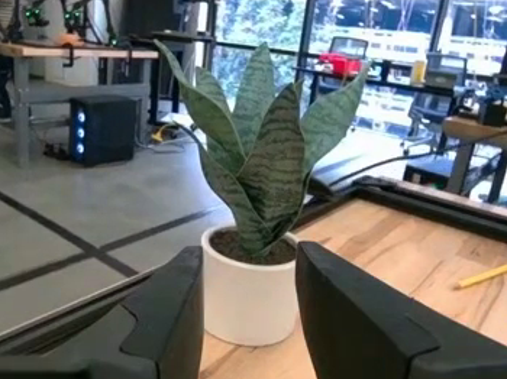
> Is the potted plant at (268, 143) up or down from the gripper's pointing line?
Down.
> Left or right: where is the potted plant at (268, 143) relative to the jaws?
Right.
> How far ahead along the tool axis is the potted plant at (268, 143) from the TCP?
8.6 inches.
